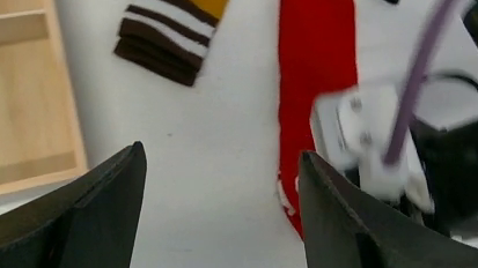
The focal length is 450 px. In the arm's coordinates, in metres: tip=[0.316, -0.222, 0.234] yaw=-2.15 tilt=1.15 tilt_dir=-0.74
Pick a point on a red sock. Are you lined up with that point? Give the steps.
Red sock: at (316, 6)
Where the gripper would land if lowered straight down: (137, 190)
Error right in the picture ≈ 0.151 m
Error up in the picture ≈ 0.173 m
Picture right, in the arm's axes = (cos(yaw), sin(yaw)) = (cos(-2.15), sin(-2.15)) = (-0.547, -0.837)
Picture up, in the arm's axes = (-sin(yaw), cos(yaw)) = (0.837, -0.547)
Move = error right × picture right + error up × picture up = 0.151 × (-0.547, -0.837) + 0.173 × (0.837, -0.547) = (0.062, -0.221) m
New position = tip + move = (0.316, -0.222) + (0.062, -0.221) = (0.378, -0.443) m
Length of the move = √(0.062² + (-0.221)²) = 0.230 m
Lined up (within 0.02 m)? 0.230 ≥ 0.02, so no
